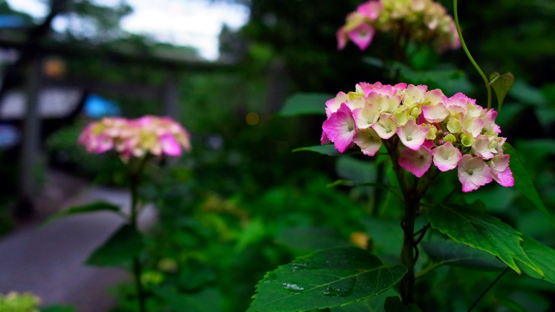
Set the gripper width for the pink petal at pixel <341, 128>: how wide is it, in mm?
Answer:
About 27 mm across.
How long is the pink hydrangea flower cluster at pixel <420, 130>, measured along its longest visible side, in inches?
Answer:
5.7 in or so.
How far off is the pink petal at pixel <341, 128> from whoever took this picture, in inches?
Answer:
14.8 in.
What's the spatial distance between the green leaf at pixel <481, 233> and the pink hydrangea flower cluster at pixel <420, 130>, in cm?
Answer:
Approximately 8.5 cm.
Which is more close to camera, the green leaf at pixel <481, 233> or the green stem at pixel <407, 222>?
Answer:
The green leaf is the nearer one.
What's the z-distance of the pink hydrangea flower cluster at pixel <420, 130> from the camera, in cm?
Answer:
Maybe 35.1 cm.
